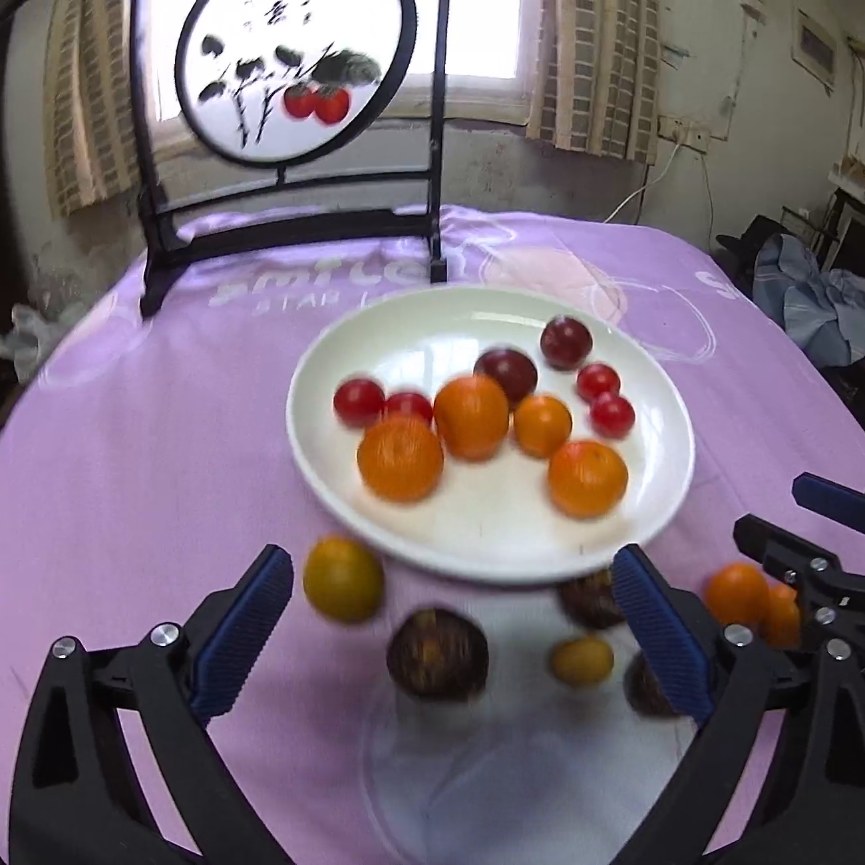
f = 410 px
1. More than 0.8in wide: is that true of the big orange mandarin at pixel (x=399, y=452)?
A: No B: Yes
B: Yes
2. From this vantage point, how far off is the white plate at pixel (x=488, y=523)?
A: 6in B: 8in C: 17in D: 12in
B: 8in
